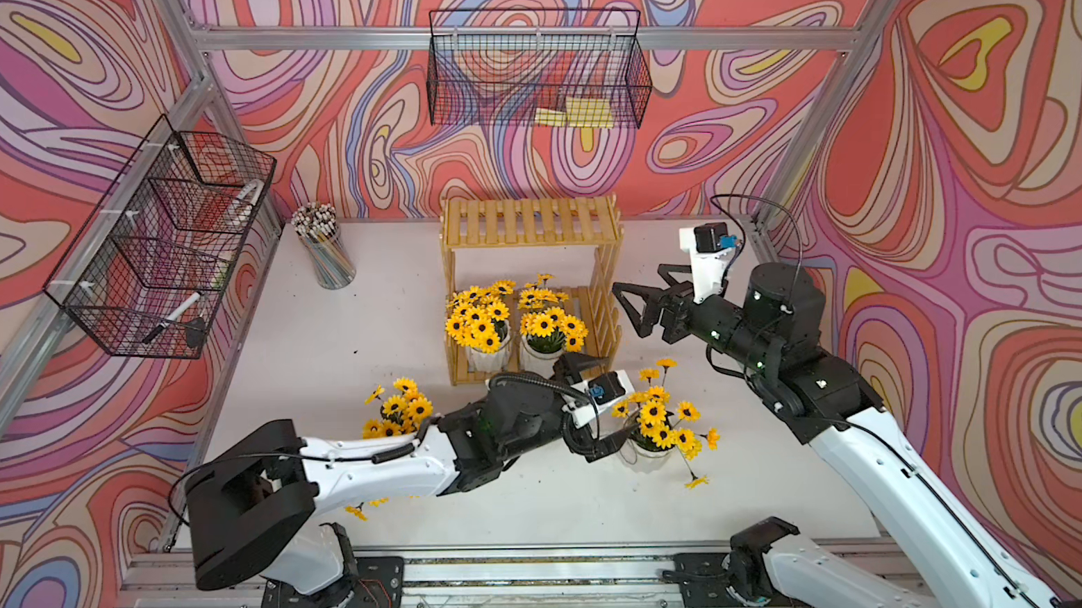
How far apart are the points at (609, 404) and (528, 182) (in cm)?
69.0
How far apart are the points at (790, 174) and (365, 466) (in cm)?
111.4
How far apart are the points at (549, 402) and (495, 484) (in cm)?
33.9
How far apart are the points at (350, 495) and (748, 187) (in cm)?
112.4
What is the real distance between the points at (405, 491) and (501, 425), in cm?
12.2
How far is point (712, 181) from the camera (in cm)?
120.2
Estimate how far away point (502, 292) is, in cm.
86.2
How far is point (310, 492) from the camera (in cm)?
43.9
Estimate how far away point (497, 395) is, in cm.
57.6
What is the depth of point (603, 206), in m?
0.863
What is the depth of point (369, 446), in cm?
51.1
